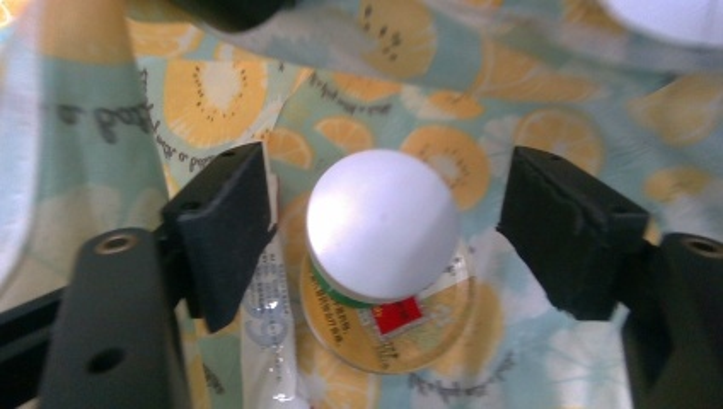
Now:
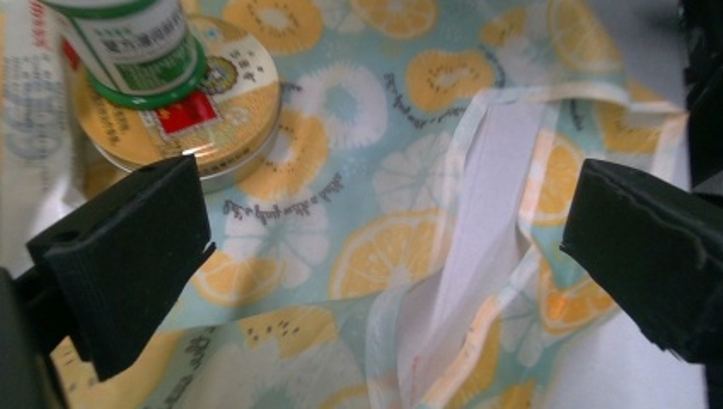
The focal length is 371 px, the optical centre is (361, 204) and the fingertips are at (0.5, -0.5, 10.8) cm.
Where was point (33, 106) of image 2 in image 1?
[264, 290]
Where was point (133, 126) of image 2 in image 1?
[353, 325]
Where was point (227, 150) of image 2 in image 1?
[433, 351]
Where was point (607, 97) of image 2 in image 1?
out of view
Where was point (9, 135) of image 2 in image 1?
[248, 322]
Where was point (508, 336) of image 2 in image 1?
out of view
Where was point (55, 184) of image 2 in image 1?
[286, 374]
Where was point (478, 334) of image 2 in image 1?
out of view
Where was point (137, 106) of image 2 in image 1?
[356, 305]
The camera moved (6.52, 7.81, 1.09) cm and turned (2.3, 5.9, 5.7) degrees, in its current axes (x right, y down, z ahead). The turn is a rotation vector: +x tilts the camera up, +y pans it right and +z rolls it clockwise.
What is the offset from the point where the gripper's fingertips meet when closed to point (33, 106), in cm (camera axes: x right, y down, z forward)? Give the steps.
Match in image 1: (264, 290)
Lens distortion: small
Corrected for the turn = (264, 290) rotated by (-2.3, -5.9, -5.7) degrees = (231, 320)
Parallax in y = 320 - 106 = 214 px
Pixels from centre = 320 - 204 = 116 px
Depth = (focal length * move down - pixels from centre * move ahead) / parallax = (371 * 7.81 - 116 * 1.09) / 214 = (2897.51 - 126.44) / 214 = 2771.07 / 214 = 12.9 cm
Right of the camera = (x - centre x) * depth / focal length = (33 - 361) * 12.9 / 371 = -11.4 cm
Down from the camera = (y - centre y) * depth / focal length = (106 - 204) * 12.9 / 371 = -3.4 cm
Offset = (right, down, depth) - fingertips = (-11.4, -3.4, 12.9) - (0.5, -0.5, 10.8) = (-11.9, -2.9, 2.1) cm
Between the fingers? no
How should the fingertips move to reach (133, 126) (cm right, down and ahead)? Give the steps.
Match in image 1: (353, 325)
Lens distortion: small
Corrected for the turn = (353, 325) rotated by (-2.3, -5.9, -5.7) degrees = (327, 345)
Parallax in y = 345 - 126 = 219 px
Pixels from centre = 345 - 204 = 141 px
Depth = (focal length * move down - pixels from centre * move ahead) / parallax = (371 * 7.81 - 141 * 1.09) / 219 = (2897.51 - 153.69) / 219 = 2743.82 / 219 = 12.5 cm
Right of the camera = (x - centre x) * depth / focal length = (133 - 361) * 12.5 / 371 = -7.7 cm
Down from the camera = (y - centre y) * depth / focal length = (126 - 204) * 12.5 / 371 = -2.6 cm
Offset = (right, down, depth) - fingertips = (-7.7, -2.6, 12.5) - (0.5, -0.5, 10.8) = (-8.2, -2.1, 1.7) cm
Between the fingers? no
